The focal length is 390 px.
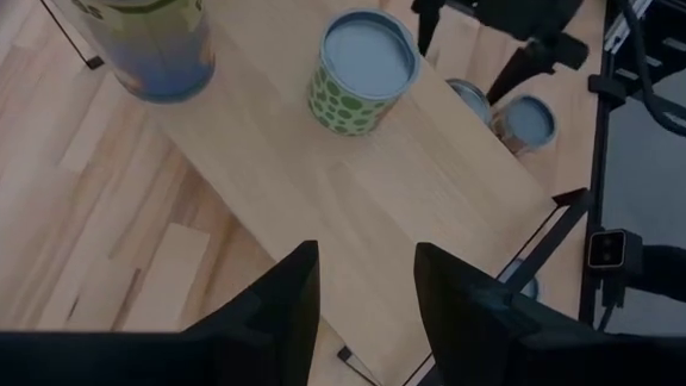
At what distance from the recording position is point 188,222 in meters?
0.381

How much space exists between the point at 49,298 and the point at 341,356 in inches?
10.77

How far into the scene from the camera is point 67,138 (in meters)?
0.376

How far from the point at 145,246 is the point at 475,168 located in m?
0.309

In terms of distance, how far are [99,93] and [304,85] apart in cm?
24.8

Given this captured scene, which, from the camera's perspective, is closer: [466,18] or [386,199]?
[386,199]

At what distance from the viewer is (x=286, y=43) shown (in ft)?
0.962

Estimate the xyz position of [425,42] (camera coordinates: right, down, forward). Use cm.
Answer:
(8.1, -14.8, 38.1)

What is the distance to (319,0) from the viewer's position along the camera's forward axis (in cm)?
31.0

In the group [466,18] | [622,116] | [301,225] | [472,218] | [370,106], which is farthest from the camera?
[622,116]

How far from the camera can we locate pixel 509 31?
345mm

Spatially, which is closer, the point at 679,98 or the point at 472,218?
the point at 472,218

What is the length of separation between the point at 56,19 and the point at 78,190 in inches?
7.50

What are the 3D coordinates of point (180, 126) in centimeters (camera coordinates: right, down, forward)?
(-11.0, -4.4, 25.8)

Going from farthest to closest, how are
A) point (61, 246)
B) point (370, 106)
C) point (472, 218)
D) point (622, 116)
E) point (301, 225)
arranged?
point (622, 116), point (61, 246), point (472, 218), point (301, 225), point (370, 106)

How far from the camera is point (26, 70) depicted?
15.12 inches

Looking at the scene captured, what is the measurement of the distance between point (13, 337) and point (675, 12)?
85.0cm

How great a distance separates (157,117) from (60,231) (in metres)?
0.191

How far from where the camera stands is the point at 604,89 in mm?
545

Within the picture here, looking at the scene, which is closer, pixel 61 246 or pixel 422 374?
pixel 422 374

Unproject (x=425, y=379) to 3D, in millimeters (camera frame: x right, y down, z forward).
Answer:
(50, 113, 231)

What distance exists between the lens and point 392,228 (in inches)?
10.79

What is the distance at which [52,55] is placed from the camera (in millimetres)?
393
